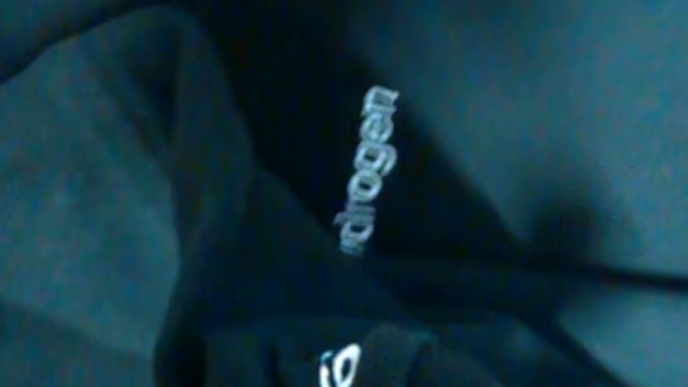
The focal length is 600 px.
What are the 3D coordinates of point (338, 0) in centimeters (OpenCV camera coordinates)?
(-0.1, -5.4, 17.2)

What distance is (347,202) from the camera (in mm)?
181

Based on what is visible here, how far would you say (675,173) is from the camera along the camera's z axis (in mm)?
192

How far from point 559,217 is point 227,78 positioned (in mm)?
110

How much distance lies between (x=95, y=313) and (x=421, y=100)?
0.110 metres

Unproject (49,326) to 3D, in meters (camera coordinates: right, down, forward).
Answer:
(-0.082, 0.037, 0.176)

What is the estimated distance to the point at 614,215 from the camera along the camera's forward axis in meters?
0.191

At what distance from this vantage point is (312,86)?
175 millimetres

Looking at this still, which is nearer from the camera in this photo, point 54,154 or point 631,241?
point 54,154

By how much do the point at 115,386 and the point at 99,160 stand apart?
2.59 inches

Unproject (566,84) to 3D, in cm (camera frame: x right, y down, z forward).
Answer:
(7.0, -3.4, 18.3)

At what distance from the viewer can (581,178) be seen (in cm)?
18.8

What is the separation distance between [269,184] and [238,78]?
31mm

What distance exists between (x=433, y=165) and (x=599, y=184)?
0.187ft

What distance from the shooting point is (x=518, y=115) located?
183 millimetres

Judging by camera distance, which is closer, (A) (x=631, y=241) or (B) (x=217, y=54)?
(B) (x=217, y=54)

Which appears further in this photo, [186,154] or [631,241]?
[631,241]

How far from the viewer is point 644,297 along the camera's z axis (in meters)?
0.194

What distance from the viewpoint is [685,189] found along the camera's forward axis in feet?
0.633

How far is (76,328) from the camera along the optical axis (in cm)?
17.6

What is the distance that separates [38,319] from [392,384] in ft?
0.421
